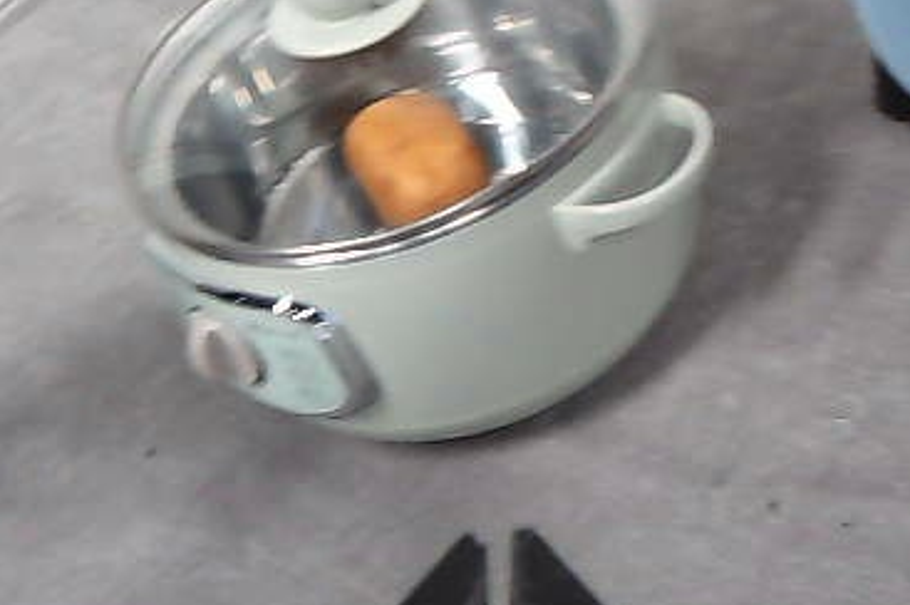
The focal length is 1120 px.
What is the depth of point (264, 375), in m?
0.46
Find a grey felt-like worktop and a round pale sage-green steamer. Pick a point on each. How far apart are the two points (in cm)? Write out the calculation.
Grey felt-like worktop: at (871, 529), depth ≈ 42.4 cm
Round pale sage-green steamer: at (425, 331), depth ≈ 42.6 cm
Offset across the image ≈ 18.4 cm
Depth offset = 42.6 − 42.4 = 0.2 cm
Distance = √(offset across the image² + depth offset²) = √(18.4² + 0.2²) = 18.4 cm
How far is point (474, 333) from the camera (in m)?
0.43
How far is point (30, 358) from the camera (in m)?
0.62
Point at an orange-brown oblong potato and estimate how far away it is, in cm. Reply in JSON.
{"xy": [415, 159], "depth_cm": 49.3}
